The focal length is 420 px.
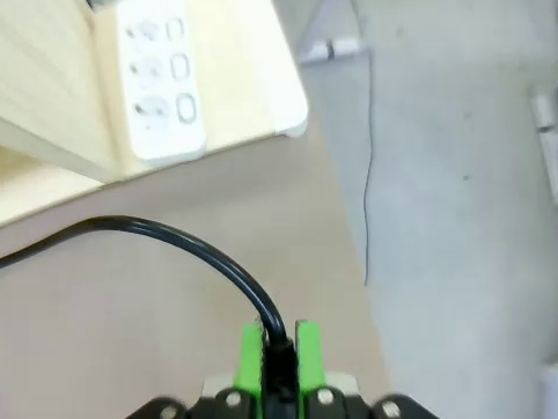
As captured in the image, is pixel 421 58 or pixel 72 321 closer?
pixel 72 321

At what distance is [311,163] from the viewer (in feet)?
1.583

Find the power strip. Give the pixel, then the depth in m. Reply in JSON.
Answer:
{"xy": [162, 74], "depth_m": 0.374}

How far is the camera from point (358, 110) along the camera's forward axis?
4.835 ft

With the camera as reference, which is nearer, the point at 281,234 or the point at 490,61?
the point at 281,234

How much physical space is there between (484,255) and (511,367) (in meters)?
0.518

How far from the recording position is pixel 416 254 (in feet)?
4.828

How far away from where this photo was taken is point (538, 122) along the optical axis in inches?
61.97

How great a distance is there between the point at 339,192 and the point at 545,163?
156.0 centimetres

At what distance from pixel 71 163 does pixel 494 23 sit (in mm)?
1909

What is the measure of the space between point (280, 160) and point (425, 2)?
4.826ft

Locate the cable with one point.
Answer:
[173,235]

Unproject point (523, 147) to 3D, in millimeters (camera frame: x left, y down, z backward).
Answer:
(-1036, -276, -1566)

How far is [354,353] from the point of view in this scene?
1.568 feet

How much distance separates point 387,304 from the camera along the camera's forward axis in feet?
4.757

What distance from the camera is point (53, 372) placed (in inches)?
16.78

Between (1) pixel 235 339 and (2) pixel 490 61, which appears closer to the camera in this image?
(1) pixel 235 339

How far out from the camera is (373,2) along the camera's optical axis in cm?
150.9

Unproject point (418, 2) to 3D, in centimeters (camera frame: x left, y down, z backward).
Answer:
(-57.6, -86.2, -153.7)
